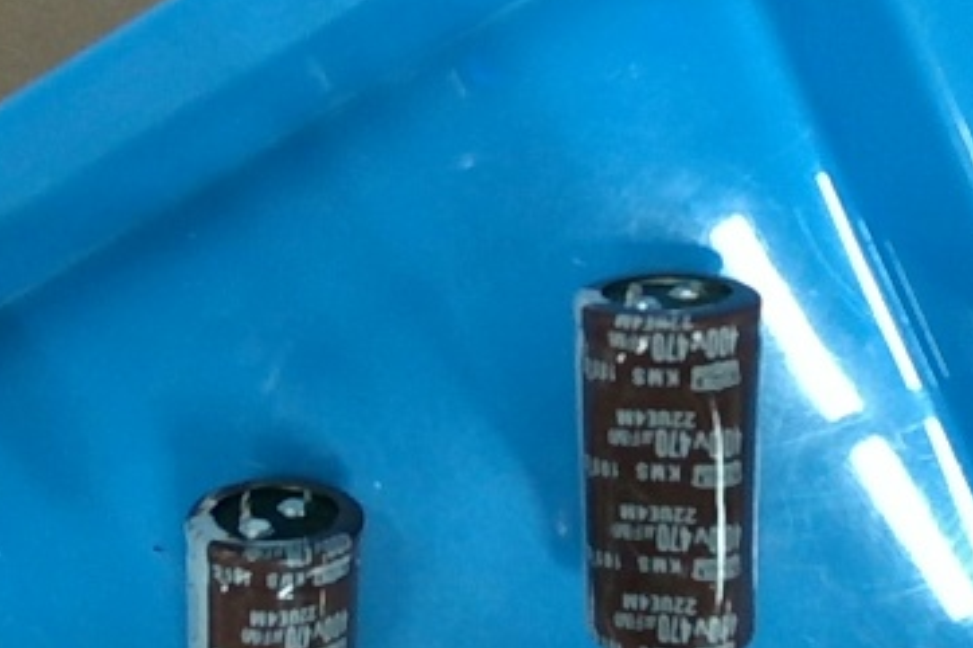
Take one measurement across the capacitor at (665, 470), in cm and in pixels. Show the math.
Actual size ≈ 2.6 cm
Opposite edges: (584, 470), (753, 470)
Size in the image = 753 − 584 = 169 px
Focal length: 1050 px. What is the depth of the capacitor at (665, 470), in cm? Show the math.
Depth = focal length × actual size ÷ size in the image = 1050 × 2.6 ÷ 169 = 16.2 cm
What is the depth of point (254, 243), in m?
0.18
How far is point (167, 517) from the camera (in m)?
0.20
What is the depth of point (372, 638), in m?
0.20
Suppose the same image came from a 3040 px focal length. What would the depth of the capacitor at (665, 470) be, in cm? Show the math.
Depth = focal length × actual size ÷ size in the image = 3040 × 2.6 ÷ 169 = 46.8 cm
